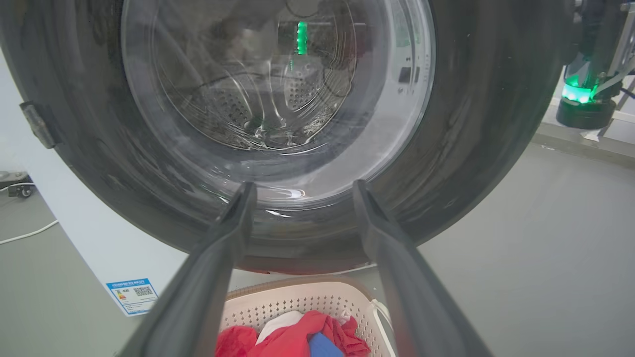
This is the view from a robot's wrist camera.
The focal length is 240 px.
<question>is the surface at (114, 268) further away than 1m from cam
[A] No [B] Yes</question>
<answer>[A]</answer>
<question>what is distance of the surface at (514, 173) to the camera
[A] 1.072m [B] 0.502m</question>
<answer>[A]</answer>
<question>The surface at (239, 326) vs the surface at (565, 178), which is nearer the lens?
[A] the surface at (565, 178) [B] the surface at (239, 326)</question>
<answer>[B]</answer>
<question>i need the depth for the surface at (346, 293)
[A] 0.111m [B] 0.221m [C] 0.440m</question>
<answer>[C]</answer>
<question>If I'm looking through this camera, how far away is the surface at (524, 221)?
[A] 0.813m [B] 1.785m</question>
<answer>[A]</answer>
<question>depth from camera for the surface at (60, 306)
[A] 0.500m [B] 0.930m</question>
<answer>[A]</answer>
